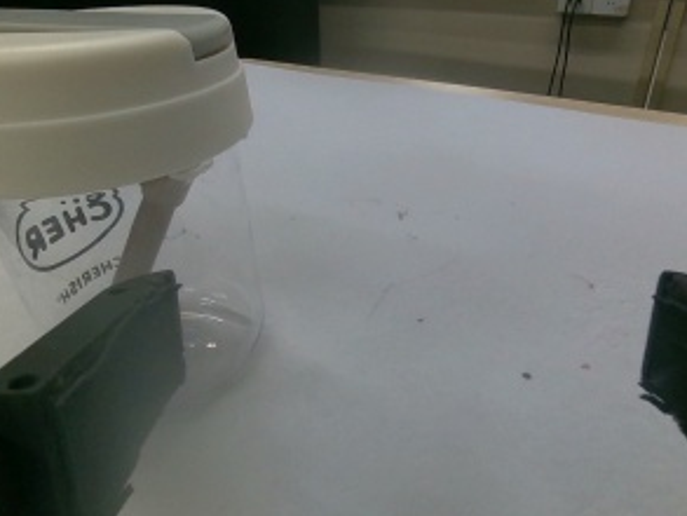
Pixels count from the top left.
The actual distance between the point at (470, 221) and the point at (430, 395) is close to 5.0 in.
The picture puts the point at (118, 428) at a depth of 2.7 in.
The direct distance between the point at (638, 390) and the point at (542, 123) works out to 11.3 in.
